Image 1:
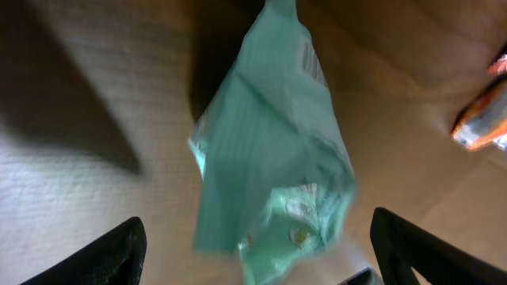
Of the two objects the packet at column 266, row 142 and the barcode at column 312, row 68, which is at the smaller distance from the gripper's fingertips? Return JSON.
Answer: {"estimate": "packet"}
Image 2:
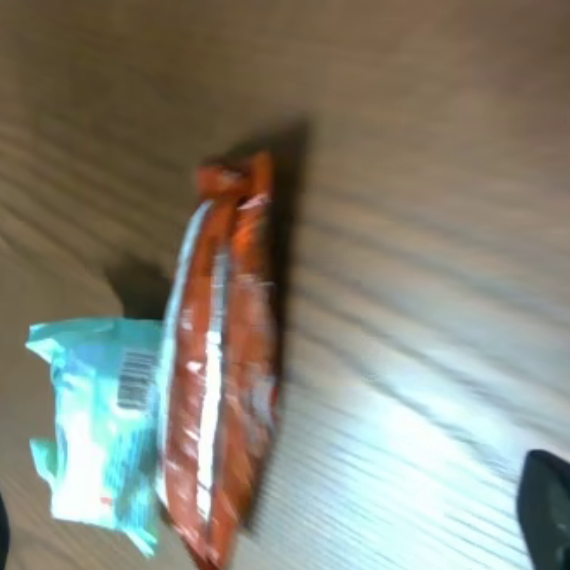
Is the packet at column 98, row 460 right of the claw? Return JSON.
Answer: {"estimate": false}
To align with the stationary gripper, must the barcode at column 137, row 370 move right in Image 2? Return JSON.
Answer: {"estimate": true}
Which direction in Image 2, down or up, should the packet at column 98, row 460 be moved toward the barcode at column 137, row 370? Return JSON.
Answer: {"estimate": "up"}
